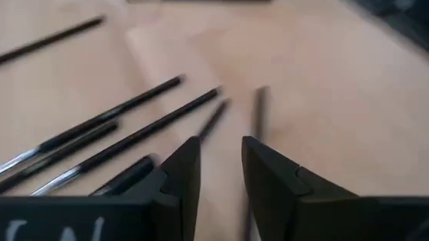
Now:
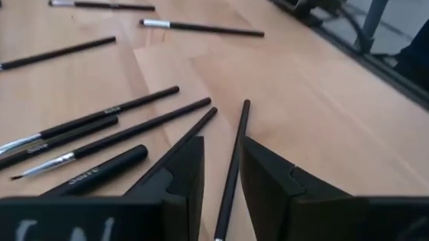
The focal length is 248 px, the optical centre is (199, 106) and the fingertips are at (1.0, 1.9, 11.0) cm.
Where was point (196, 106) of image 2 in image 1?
[202, 100]
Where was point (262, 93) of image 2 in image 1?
[278, 76]
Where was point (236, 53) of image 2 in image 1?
[243, 26]
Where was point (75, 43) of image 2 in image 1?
[59, 28]
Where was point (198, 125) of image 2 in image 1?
[209, 123]
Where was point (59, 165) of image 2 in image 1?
[63, 184]
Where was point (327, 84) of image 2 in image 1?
[346, 57]
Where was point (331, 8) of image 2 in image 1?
out of view
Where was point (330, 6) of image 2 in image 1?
out of view
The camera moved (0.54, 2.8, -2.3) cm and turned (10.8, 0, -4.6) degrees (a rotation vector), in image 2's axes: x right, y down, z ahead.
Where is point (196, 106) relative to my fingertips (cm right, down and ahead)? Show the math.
Match in image 1: (202, 100)
Lens distortion: small
With the camera's turn undone = (202, 100) rotated by (-10.8, 0, 4.6) degrees = (201, 147)
Disparity in y = 147 − 106 = 41 px
Pixels from centre = 147 − 106 = 41 px
Depth = (focal length × move down − pixels from centre × move ahead) ÷ disparity = (248 × 2.8 − 41 × (-2.3)) ÷ 41 = (694.4 − (-94.3)) ÷ 41 = 788.7 ÷ 41 = 19.2 cm
Right of the camera = (x − centre x) × depth ÷ focal length = (196 − 199) × 19.2 ÷ 248 = -0.2 cm
Down from the camera = (y − centre y) × depth ÷ focal length = (106 − 106) × 19.2 ÷ 248 = 0.0 cm
From the fingertips = (right, down, depth) − fingertips = (-0.2, 0.0, 19.2) − (1.0, 1.9, 11.0) = (-1.2, -1.9, 8.2) cm
Would closing now pinch that exact spot? no
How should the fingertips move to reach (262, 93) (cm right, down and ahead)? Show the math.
Match in image 1: (278, 76)
Lens distortion: small
With the camera's turn undone = (278, 76) rotated by (-10.8, 0, 4.6) degrees = (278, 129)
Disparity in y = 129 − 93 = 36 px
Pixels from centre = 129 − 106 = 23 px
Depth = (focal length × move down − pixels from centre × move ahead) ÷ disparity = (248 × 2.8 − 23 × (-2.3)) ÷ 36 = (694.4 − (-52.9)) ÷ 36 = 747.3 ÷ 36 = 20.8 cm
Right of the camera = (x − centre x) × depth ÷ focal length = (262 − 199) × 20.8 ÷ 248 = 5.3 cm
Down from the camera = (y − centre y) × depth ÷ focal length = (93 − 106) × 20.8 ÷ 248 = -1.1 cm
From the fingertips = (right, down, depth) − fingertips = (5.3, -1.1, 20.8) − (1.0, 1.9, 11.0) = (4.3, -3.0, 9.8) cm
Would closing now pinch that exact spot? no
